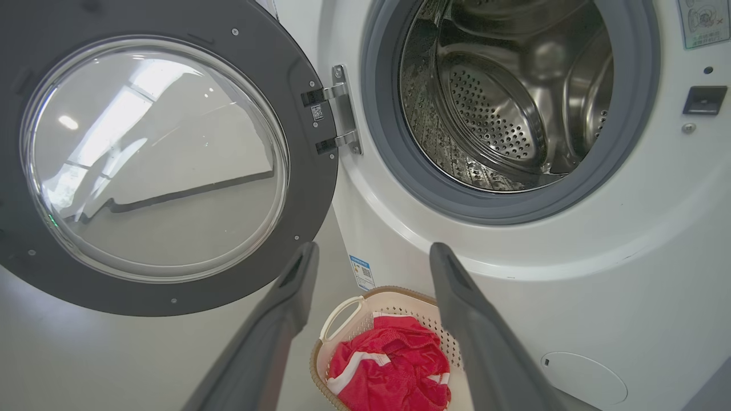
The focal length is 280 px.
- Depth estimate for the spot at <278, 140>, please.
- 38.6 cm
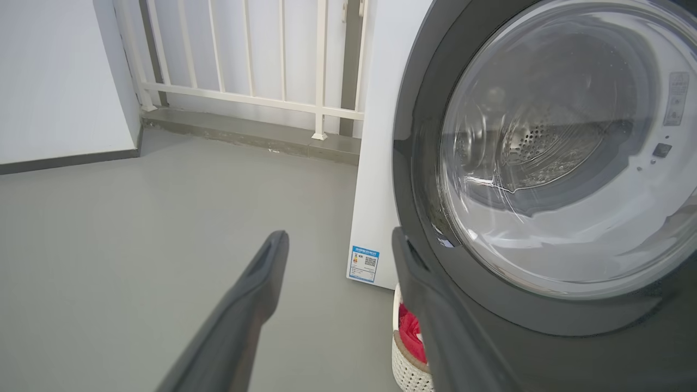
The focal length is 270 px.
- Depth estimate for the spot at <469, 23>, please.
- 35.1 cm
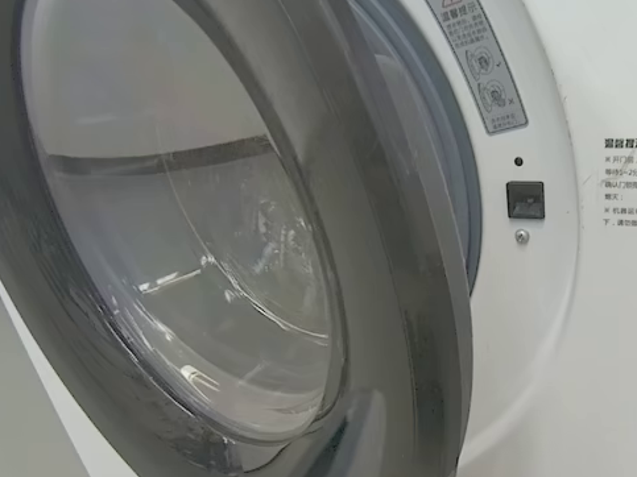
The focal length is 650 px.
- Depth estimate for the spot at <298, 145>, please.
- 24.6 cm
